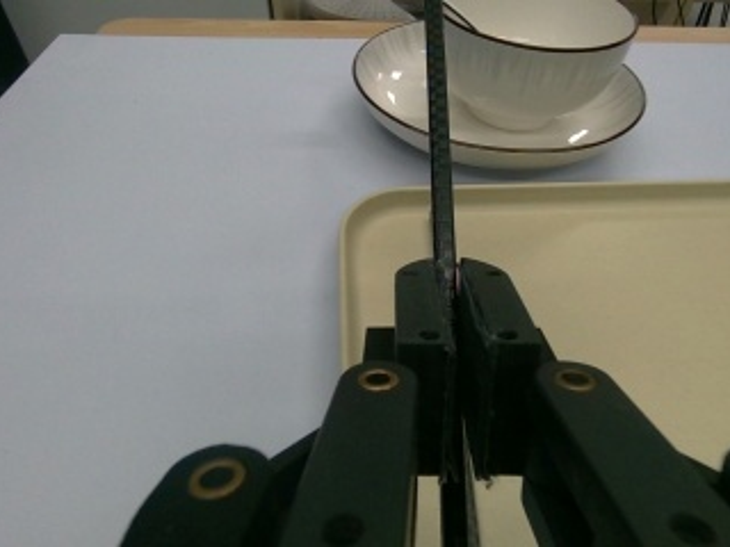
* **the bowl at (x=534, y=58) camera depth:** 9 in.
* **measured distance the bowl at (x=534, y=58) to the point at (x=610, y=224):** 4 in.
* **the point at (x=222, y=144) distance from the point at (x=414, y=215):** 5 in.
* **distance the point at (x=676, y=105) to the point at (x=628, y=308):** 9 in.
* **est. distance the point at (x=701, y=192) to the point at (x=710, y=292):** 3 in.
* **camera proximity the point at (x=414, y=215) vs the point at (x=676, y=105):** The point at (x=414, y=215).
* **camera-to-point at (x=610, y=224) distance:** 10 in.
